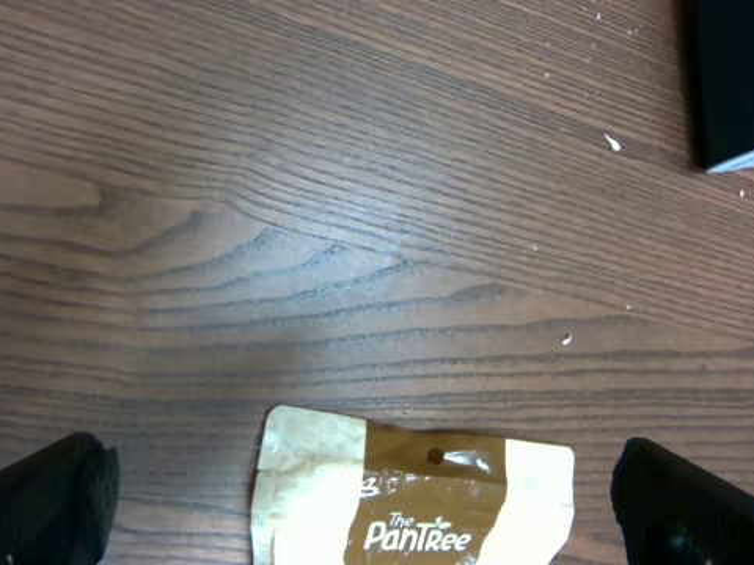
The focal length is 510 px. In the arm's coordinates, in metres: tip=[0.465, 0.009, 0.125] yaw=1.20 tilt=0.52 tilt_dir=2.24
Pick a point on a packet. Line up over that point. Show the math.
Packet: at (379, 495)
Where the gripper would land: (265, 358)
Error right in the picture ≈ 0.047 m
Error up in the picture ≈ -0.058 m
Picture right, in the arm's axes = (cos(yaw), sin(yaw)) = (cos(1.20), sin(1.20)) = (0.362, 0.932)
Picture up, in the arm's axes = (-sin(yaw), cos(yaw)) = (-0.932, 0.362)
Move = error right × picture right + error up × picture up = 0.047 × (0.362, 0.932) + (-0.058) × (-0.932, 0.362) = (0.071, 0.023) m
Target = tip + move = (0.465, 0.009) + (0.071, 0.023) = (0.536, 0.032) m
Distance to move = √(0.071² + 0.023²) = 0.075 m
Lined up to begin with (within 0.02 m)? 0.075 ≥ 0.02, so no
